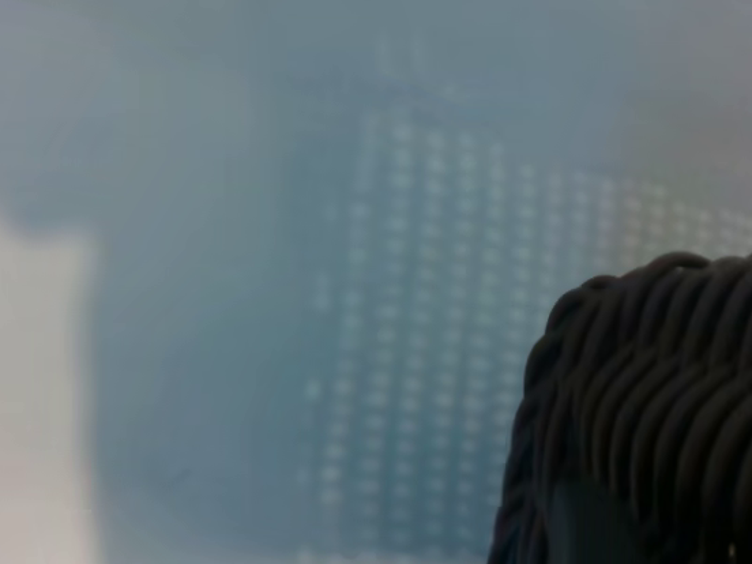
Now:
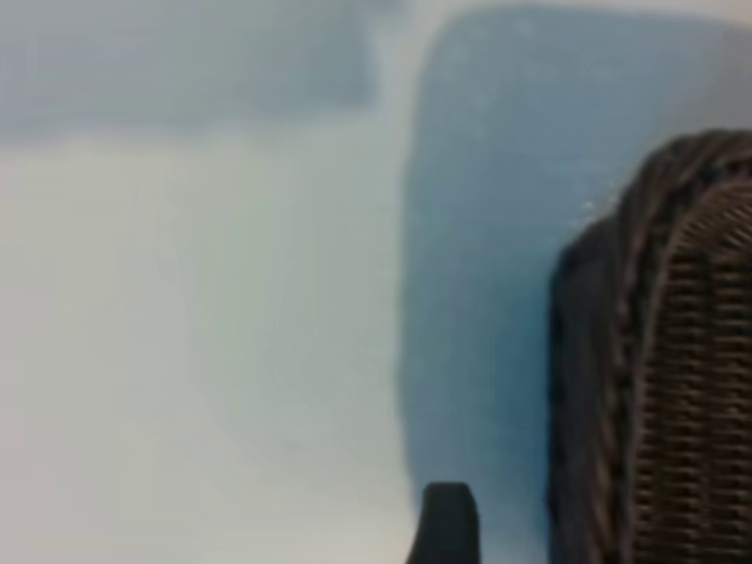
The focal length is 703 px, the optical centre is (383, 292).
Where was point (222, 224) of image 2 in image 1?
[175, 198]
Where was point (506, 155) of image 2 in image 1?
[496, 203]
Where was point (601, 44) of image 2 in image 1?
[603, 116]
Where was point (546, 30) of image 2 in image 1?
[559, 86]
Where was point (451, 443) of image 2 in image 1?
[374, 513]
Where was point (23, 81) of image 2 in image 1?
out of view
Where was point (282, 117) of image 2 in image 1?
[277, 92]
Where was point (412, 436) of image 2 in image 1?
[334, 499]
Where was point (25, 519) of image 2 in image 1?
out of view
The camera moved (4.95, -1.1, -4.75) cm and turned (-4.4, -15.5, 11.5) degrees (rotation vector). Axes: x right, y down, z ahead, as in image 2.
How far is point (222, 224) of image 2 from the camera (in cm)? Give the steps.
In image 1: (175, 198)
Lens distortion: small
With the camera's turn undone = (175, 198) rotated by (4.4, 15.5, -11.5) degrees = (349, 171)
Parallax in x = 349 - 222 = 127 px
Pixels from centre = 349 - 383 = -34 px
Depth = (focal length · move right - pixels from centre · move ahead) / parallax = (703 · 4.95 - (-34) · (-4.75)) / 127 = (3479.85 - 161.5) / 127 = 3318.35 / 127 = 26.1 cm
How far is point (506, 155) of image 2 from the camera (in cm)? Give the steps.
In image 1: (496, 203)
Lens distortion: small
With the camera's turn undone = (496, 203) rotated by (4.4, 15.5, -11.5) degrees = (679, 95)
Parallax in x = 679 - 506 = 173 px
Pixels from centre = 679 - 383 = 296 px
Depth = (focal length · move right - pixels from centre · move ahead) / parallax = (703 · 4.95 - 296 · (-4.75)) / 173 = (3479.85 - (-1406)) / 173 = 4885.85 / 173 = 28.2 cm
